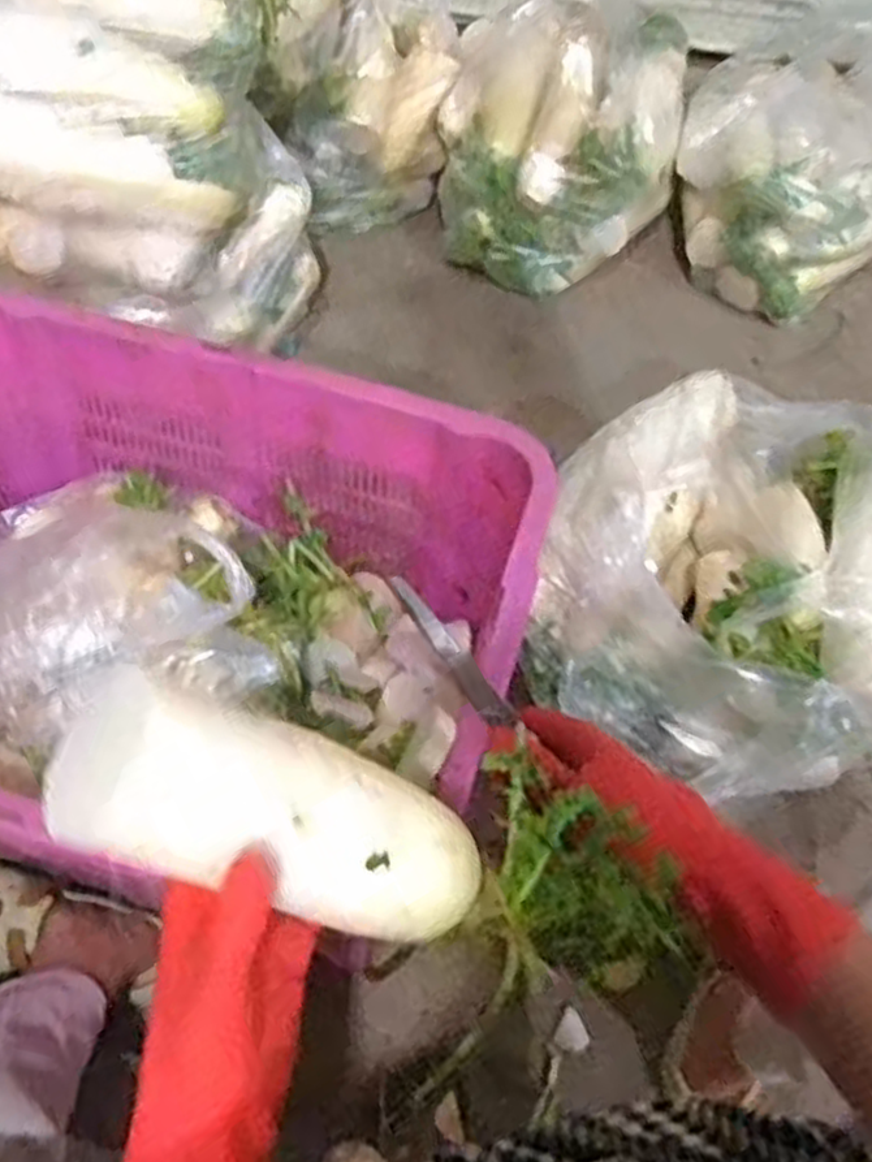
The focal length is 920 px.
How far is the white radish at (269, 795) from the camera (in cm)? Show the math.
Edges: (59, 742), (479, 896)
Actual span ≈ 18.9 cm
Apparent span = sqrt((479 - 59)^2 + (896 - 742)^2) = 447 px
Distance from the camera = focal length * actual span / apparent span = 920 * 18.9 / 447 = 38.9 cm
